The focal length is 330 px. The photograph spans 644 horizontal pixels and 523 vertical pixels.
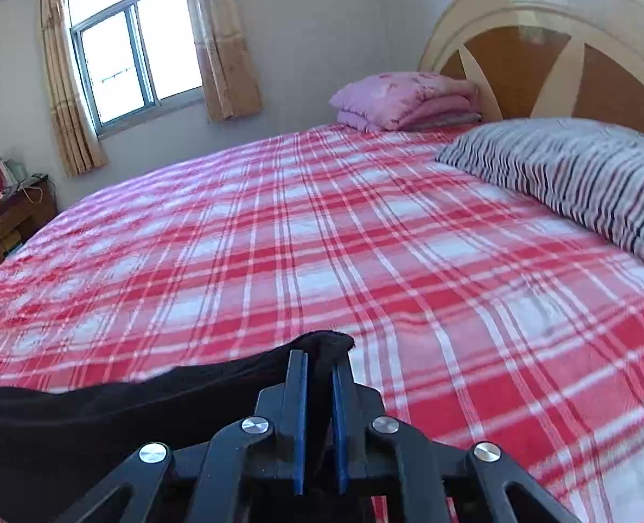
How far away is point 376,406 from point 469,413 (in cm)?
11.4

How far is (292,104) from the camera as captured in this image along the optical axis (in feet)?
6.790

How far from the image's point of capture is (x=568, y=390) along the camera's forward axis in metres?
0.150

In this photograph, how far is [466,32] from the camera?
0.937 metres

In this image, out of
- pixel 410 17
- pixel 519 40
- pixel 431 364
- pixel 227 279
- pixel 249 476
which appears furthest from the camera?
pixel 410 17

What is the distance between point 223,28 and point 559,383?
2.322 meters

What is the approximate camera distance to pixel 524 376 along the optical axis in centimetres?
17.6

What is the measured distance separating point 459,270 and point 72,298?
607 millimetres

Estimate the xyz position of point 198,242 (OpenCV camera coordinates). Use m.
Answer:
(-0.213, -0.034, 0.555)

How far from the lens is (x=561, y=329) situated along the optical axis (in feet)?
0.652

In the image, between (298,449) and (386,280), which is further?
(386,280)

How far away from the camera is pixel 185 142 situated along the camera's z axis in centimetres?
213.0

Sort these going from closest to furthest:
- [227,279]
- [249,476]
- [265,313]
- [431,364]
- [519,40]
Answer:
[249,476] < [431,364] < [265,313] < [227,279] < [519,40]

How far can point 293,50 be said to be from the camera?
6.216ft

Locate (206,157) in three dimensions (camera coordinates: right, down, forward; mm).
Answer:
(-503, -459, 1370)

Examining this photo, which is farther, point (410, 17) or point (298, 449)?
point (410, 17)

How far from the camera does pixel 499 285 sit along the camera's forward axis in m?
0.274

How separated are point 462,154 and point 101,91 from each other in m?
2.580

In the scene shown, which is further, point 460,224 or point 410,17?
point 410,17

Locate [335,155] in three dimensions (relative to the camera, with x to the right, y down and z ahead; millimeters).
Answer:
(38, -291, 888)

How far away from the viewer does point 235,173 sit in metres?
0.942

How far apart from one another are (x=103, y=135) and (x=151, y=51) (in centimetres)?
72.5

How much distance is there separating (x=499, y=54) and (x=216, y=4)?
1768 mm
